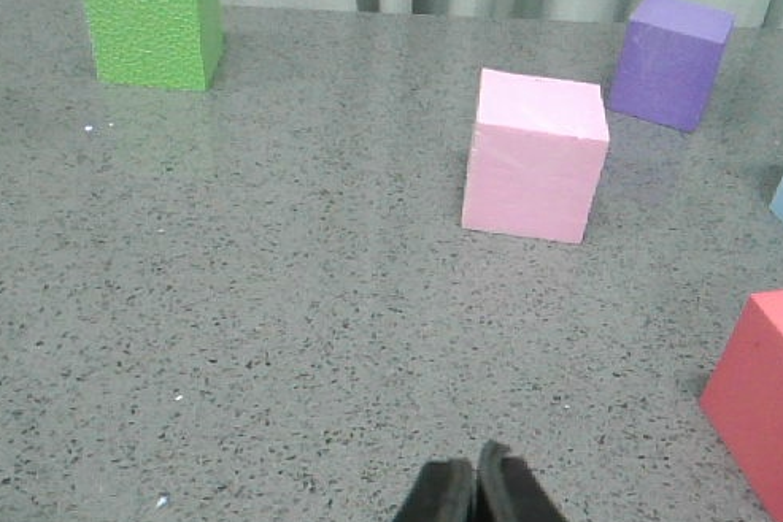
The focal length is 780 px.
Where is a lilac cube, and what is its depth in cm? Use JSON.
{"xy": [674, 40], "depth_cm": 47.8}
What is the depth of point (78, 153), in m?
0.400
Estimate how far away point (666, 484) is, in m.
0.289
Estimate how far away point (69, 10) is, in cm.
52.4
